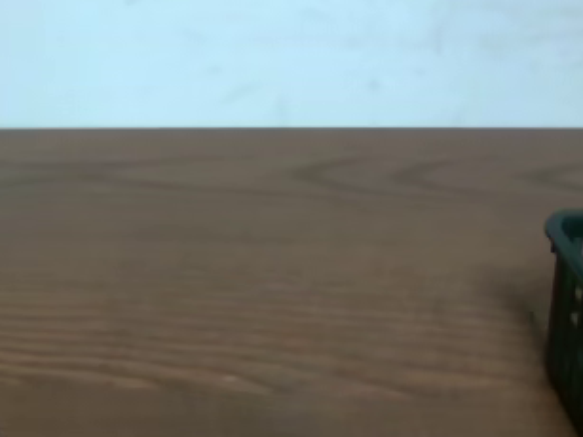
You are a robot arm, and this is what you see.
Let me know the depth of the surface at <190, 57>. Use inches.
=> 23.1
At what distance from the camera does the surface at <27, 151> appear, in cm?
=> 58.9
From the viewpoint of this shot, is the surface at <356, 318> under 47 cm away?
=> yes
